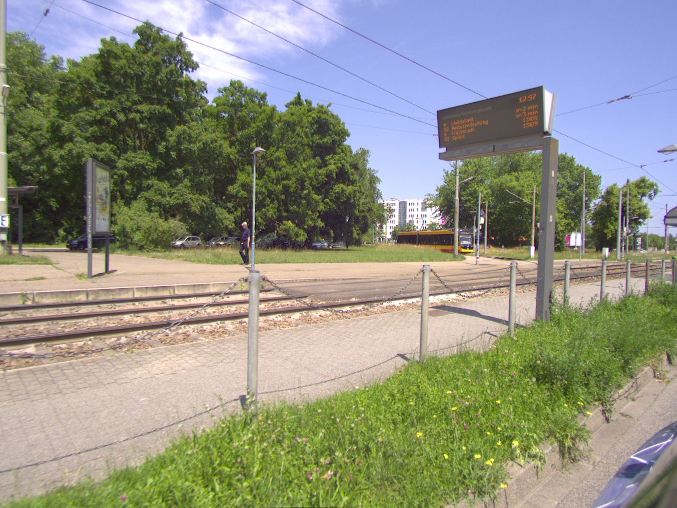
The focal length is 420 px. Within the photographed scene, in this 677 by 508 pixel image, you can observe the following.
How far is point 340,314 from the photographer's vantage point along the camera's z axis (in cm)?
866

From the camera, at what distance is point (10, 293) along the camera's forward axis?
25.8ft

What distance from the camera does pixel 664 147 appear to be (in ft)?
40.8

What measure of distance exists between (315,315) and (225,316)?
1.79 metres

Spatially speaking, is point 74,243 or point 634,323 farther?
point 74,243

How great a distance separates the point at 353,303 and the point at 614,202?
254ft

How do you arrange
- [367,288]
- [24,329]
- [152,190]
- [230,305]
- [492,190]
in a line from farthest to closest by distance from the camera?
1. [492,190]
2. [152,190]
3. [367,288]
4. [230,305]
5. [24,329]

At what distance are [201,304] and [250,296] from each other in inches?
91.9

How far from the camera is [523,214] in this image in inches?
2847

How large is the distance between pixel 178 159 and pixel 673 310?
104 ft

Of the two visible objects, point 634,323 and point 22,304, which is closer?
point 634,323

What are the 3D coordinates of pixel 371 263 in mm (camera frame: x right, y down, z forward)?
(1757, 471, 23082)

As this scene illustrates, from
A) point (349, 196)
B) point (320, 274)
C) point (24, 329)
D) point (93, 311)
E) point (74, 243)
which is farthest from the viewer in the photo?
point (349, 196)

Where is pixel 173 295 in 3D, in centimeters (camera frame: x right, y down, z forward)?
(-388, 93, 960)

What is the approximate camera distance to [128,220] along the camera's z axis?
25.7 meters

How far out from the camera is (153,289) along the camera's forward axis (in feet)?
32.6

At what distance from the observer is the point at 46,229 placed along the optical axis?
46.1 metres

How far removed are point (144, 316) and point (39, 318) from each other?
1617mm

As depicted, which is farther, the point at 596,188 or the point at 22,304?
the point at 596,188

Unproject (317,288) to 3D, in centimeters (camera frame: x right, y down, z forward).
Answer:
(-61, 93, 1176)

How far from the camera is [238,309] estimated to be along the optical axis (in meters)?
8.63

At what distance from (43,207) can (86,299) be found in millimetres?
46295

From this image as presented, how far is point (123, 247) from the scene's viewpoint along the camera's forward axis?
28.1m
